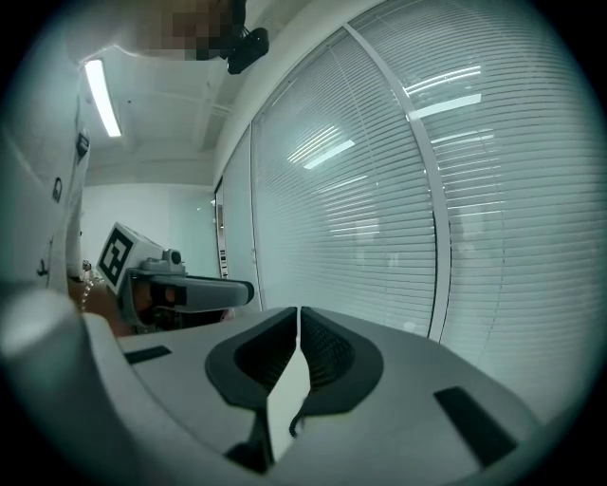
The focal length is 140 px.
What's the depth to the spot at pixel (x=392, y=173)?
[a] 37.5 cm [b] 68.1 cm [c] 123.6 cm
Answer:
a
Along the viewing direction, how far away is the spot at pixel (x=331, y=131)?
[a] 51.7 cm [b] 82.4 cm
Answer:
a
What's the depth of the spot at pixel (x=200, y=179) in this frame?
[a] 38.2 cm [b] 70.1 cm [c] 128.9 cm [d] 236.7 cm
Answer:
d
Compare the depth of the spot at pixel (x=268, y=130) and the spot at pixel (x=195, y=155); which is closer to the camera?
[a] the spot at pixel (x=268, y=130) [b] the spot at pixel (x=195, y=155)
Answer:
a
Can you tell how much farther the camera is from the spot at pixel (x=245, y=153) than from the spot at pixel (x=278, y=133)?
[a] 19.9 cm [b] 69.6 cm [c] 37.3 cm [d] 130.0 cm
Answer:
c
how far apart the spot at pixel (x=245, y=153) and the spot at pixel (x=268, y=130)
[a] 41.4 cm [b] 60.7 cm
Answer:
a
